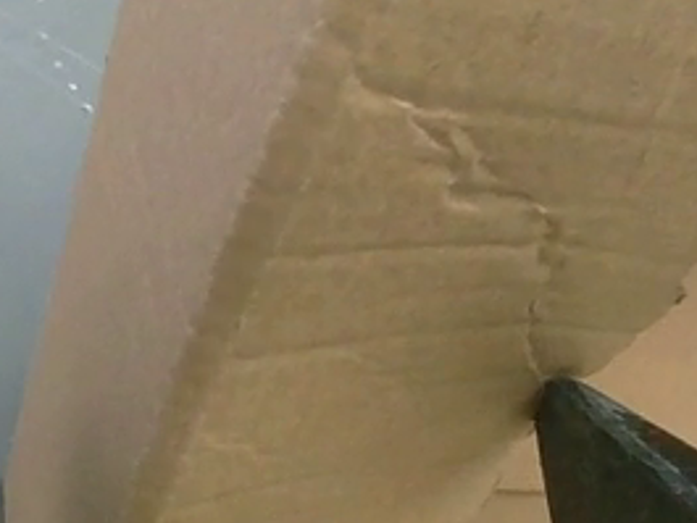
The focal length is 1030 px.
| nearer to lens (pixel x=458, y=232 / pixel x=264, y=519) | Pixel x=458, y=232. |
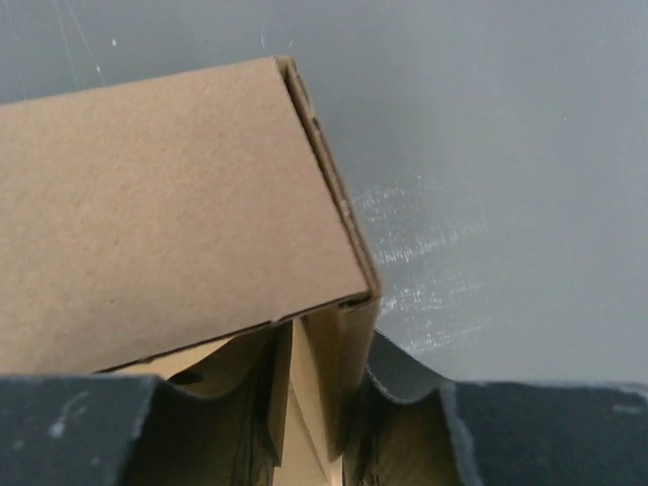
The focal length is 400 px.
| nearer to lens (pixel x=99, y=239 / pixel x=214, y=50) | Pixel x=99, y=239. |
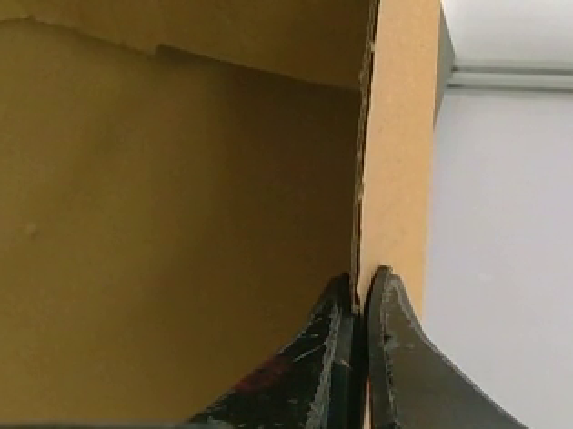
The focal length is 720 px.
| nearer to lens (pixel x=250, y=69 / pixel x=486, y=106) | Pixel x=250, y=69. |
